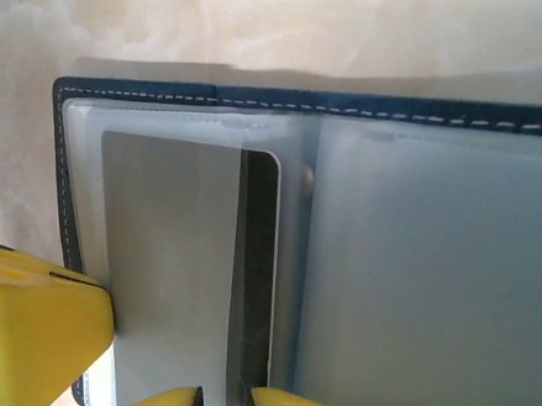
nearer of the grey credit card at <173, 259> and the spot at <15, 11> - The grey credit card at <173, 259>.
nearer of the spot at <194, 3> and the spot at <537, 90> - The spot at <537, 90>.
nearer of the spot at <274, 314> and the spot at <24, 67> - The spot at <274, 314>.
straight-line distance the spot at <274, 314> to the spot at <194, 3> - 3 in.
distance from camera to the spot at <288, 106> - 4 in.
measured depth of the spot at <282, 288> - 4 in.
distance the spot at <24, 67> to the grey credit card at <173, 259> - 4 in.
